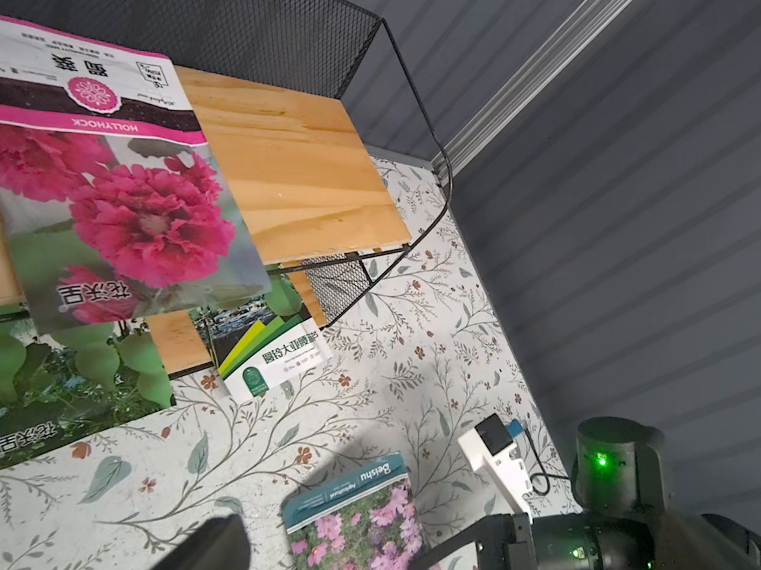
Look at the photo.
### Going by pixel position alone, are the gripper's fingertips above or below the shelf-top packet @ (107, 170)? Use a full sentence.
In the photo, the gripper's fingertips are below the shelf-top packet @ (107, 170).

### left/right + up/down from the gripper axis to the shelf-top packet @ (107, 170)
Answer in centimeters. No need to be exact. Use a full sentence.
Aligning the claw with the shelf-top packet @ (107, 170) in the gripper frame takes 18 centimeters left and 4 centimeters up.

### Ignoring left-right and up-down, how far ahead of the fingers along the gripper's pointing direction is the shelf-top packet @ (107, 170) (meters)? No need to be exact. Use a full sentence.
The approach depth from the fingertips to the shelf-top packet @ (107, 170) is about 0.17 meters.

